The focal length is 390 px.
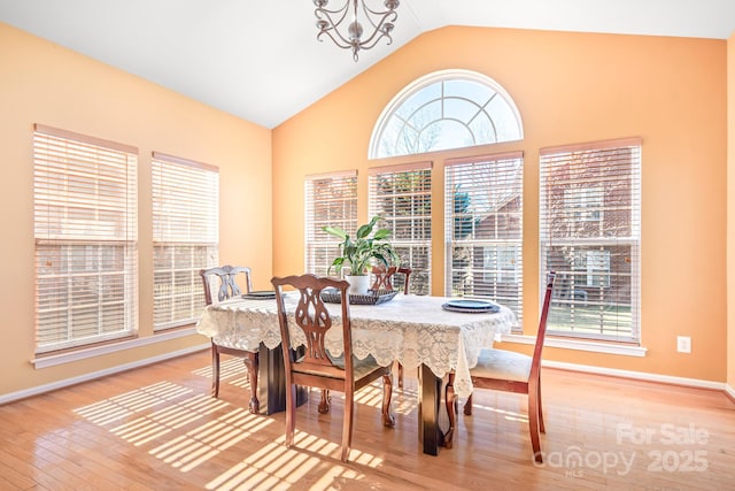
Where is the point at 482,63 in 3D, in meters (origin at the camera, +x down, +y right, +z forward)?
(-1.86, 1.18, 4.04)

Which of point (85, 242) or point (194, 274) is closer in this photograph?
point (85, 242)

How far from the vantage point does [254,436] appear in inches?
97.1

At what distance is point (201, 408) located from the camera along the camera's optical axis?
2881mm

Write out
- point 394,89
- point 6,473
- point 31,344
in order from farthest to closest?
point 394,89
point 31,344
point 6,473

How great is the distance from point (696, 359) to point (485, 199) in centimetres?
220

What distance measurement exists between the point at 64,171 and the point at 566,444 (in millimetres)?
4243

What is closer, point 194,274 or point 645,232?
point 645,232

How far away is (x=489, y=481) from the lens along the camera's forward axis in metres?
1.98

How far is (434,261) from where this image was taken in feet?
14.1

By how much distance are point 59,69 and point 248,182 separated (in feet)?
7.19

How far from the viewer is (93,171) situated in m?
3.51

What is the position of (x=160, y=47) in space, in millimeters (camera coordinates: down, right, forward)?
(-1780, -1867, 3553)

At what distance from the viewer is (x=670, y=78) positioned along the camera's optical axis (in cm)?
328

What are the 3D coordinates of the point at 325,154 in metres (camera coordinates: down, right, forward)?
(-1.15, -0.53, 5.02)

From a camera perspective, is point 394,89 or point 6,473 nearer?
point 6,473

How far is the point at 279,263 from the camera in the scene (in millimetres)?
5371

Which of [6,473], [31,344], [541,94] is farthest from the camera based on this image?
[541,94]

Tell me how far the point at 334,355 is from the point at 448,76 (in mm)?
3313

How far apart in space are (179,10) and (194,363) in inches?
127

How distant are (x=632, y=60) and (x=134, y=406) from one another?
4911 mm

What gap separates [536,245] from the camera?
3.79m

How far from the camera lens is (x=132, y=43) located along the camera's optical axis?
3418 millimetres
